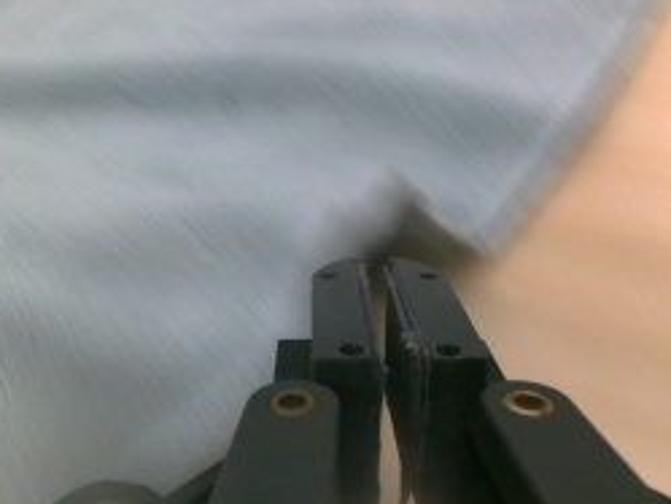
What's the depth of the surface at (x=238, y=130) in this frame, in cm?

20.3 centimetres

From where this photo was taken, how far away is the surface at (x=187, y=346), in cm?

15.6 centimetres

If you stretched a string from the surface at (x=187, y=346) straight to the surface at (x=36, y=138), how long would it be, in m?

0.124 metres

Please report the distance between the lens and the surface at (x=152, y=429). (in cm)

13.9 centimetres

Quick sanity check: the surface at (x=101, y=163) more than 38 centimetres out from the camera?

No

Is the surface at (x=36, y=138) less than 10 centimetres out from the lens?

No

